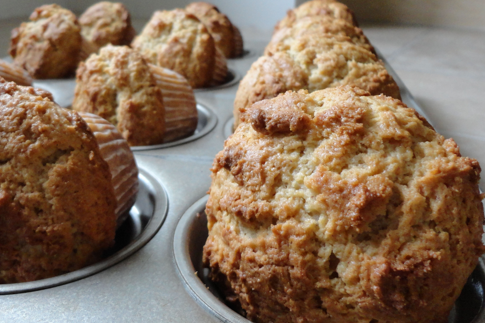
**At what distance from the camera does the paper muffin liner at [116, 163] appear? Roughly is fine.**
233 mm

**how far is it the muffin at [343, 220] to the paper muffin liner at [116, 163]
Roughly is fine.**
86 mm

